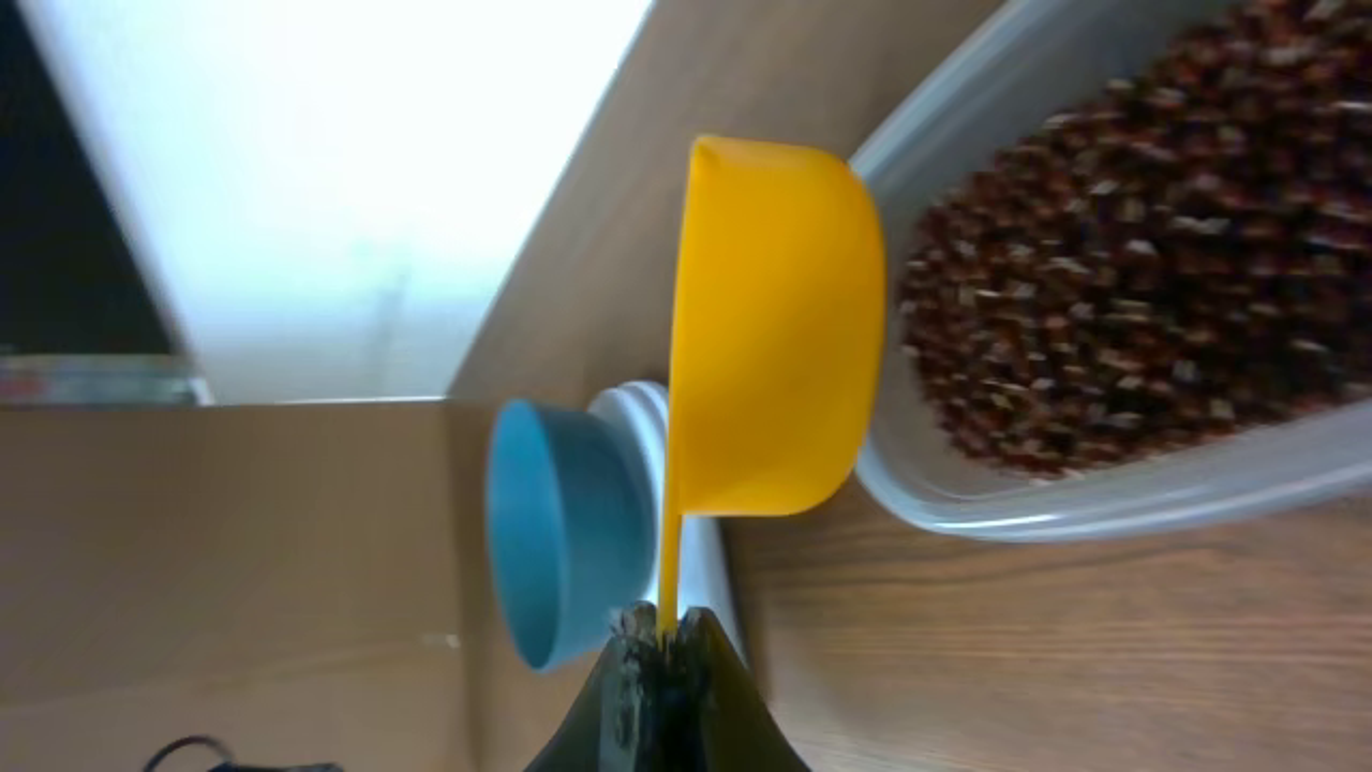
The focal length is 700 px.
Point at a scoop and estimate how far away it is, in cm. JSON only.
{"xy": [779, 318], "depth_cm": 10.7}
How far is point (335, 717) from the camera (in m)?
1.03
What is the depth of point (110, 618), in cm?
95.5
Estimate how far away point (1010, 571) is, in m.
0.25
